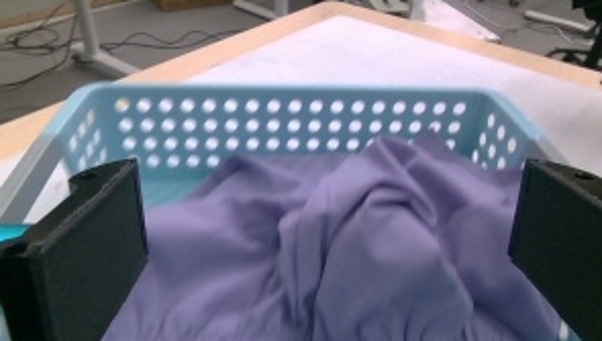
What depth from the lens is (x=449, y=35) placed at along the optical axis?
67.8cm

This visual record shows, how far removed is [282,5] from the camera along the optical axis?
240.5 centimetres

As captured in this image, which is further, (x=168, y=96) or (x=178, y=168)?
(x=178, y=168)

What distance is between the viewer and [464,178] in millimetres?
262

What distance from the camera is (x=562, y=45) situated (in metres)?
2.379

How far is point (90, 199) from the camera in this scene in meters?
0.078

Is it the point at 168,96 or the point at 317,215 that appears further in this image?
the point at 168,96

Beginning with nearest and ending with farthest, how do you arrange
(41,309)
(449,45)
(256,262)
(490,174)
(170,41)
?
1. (41,309)
2. (256,262)
3. (490,174)
4. (449,45)
5. (170,41)

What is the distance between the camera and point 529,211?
97mm

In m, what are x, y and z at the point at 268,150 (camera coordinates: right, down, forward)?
(-0.025, -0.015, 0.333)

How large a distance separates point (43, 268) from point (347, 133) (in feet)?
0.922

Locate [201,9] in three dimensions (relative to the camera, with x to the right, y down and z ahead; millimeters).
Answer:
(-582, -937, 2564)

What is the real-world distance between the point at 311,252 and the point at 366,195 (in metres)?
0.038

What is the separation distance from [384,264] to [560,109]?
0.396 m

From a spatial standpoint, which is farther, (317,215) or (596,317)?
(317,215)

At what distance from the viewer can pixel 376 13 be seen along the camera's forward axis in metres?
0.747

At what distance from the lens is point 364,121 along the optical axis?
12.84 inches

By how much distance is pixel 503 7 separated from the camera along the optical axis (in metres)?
2.887

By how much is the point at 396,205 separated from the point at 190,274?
113 mm

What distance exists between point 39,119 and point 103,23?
2149 mm

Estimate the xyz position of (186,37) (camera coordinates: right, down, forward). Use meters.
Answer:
(-0.572, -0.664, 2.206)

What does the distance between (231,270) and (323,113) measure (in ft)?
0.447

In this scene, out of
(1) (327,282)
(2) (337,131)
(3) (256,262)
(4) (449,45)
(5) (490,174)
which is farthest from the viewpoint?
(4) (449,45)
